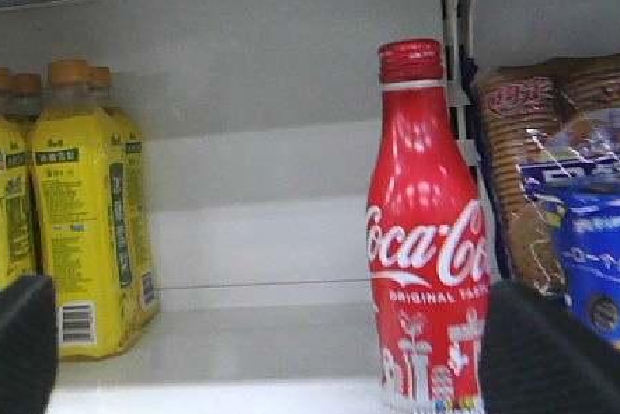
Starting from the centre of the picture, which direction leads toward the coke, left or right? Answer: Right
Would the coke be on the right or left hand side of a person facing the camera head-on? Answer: Left
